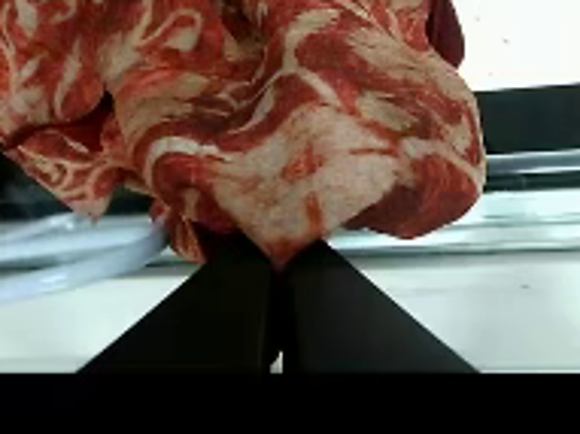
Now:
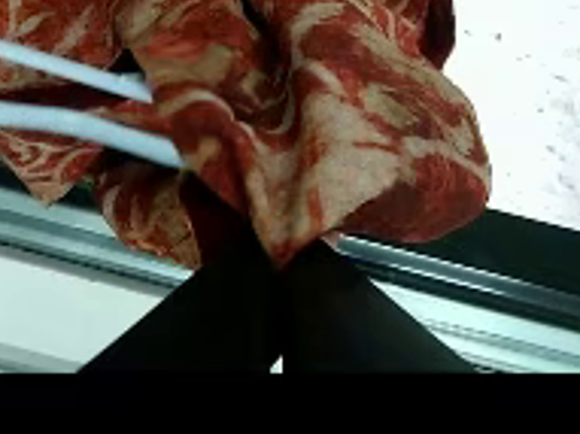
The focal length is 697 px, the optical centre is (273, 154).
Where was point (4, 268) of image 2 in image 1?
[121, 294]
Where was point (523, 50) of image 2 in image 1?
out of view
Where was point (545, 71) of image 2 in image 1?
out of view
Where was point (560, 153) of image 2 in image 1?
out of view
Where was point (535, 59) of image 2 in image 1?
out of view
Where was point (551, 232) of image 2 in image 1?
out of view
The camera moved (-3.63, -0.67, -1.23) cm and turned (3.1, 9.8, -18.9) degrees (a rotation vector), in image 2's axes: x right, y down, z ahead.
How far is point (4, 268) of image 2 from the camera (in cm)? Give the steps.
In image 1: (121, 294)
Lens distortion: small
Corrected for the turn = (121, 294) rotated by (-3.1, -9.8, 18.9) degrees = (-58, 261)
Shift in x = -58 − 4 = -62 px
Pixels from centre = -58 − 273 = -331 px
Depth = (focal length × move right − pixels from centre × move ahead) ÷ shift = (697 × (-3.63) − (-331) × (-1.23)) ÷ (-62) = (-2530.11 − 407.13) ÷ (-62) = -2937.24 ÷ (-62) = 47.4 cm
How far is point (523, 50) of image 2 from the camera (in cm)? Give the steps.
In image 1: out of view, so can't triangulate
Depth ≈ 42.1 cm
